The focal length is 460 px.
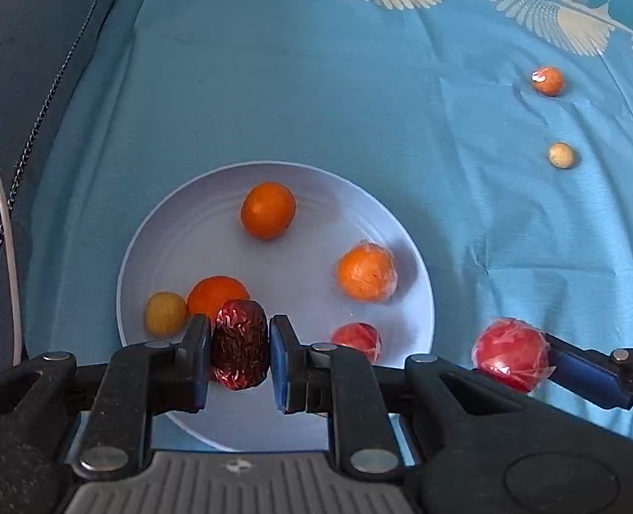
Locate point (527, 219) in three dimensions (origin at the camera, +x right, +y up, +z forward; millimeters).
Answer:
(192, 30, 384)

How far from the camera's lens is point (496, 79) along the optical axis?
462 millimetres

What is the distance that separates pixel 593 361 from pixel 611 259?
0.289 m

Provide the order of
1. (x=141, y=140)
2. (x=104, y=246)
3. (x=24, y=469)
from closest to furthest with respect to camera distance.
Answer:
1. (x=24, y=469)
2. (x=104, y=246)
3. (x=141, y=140)

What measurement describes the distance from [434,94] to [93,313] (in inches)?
14.43

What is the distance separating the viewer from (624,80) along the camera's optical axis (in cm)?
53.6

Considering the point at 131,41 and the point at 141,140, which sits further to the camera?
the point at 131,41

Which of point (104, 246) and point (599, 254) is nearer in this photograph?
point (104, 246)

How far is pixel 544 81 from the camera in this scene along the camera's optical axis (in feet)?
1.486

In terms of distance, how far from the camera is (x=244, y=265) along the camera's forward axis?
30.4cm

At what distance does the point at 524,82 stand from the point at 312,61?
0.254 meters

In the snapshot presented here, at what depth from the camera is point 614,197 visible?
41.6 centimetres

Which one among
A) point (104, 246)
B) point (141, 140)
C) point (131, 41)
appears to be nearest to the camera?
point (104, 246)

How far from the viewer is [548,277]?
359 mm

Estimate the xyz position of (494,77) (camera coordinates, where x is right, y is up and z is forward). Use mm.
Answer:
(206, 194, 462)

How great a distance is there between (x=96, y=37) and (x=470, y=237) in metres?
0.397

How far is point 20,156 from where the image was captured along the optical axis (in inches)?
10.09

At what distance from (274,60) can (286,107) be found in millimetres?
62

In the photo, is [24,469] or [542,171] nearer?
[24,469]

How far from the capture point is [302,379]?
4.18 inches

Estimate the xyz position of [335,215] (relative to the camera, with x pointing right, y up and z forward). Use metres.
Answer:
(0.014, 0.030, 0.331)

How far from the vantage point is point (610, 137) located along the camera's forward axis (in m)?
0.465

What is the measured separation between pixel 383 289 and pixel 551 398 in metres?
0.168
